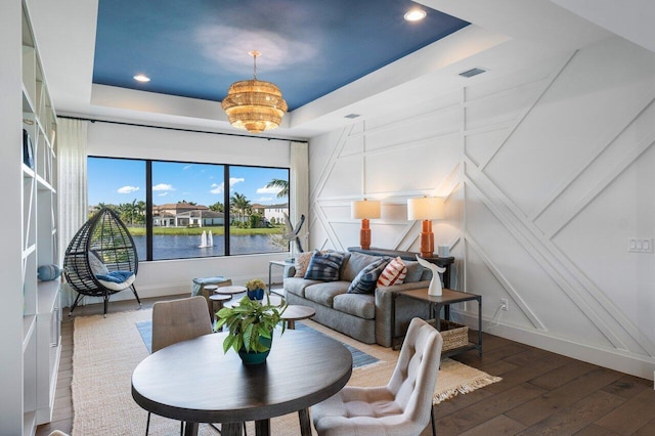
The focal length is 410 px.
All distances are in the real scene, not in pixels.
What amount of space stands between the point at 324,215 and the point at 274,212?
1.10 meters

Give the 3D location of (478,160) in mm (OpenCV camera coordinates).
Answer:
(1684, -645, 4617)

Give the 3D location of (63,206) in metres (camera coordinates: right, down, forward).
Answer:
(-3.66, -0.16, 5.75)

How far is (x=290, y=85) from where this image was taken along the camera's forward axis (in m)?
5.47

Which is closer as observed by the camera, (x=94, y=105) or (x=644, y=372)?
(x=644, y=372)

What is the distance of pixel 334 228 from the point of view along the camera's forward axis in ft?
23.4

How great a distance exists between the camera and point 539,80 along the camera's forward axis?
13.2 ft

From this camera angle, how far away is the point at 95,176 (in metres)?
6.40

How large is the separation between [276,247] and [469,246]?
4093 millimetres

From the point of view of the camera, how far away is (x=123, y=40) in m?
4.07

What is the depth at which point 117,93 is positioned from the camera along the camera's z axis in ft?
18.3

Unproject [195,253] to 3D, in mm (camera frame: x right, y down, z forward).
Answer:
(-2273, 610, 7152)

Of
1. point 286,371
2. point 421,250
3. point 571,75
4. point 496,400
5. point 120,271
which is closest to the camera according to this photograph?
point 286,371

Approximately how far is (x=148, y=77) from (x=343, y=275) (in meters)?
3.51

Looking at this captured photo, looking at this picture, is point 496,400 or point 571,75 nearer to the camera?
point 496,400

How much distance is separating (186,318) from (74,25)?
7.84 feet

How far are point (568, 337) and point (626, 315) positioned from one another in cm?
55

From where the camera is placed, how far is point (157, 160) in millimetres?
6551

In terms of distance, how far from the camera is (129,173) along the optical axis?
6.66 m

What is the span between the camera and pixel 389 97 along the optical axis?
5098 mm

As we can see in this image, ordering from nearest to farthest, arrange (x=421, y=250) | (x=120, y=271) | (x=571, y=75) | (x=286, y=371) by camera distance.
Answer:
(x=286, y=371) → (x=571, y=75) → (x=421, y=250) → (x=120, y=271)

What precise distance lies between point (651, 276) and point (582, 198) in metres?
0.82

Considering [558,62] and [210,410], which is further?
[558,62]
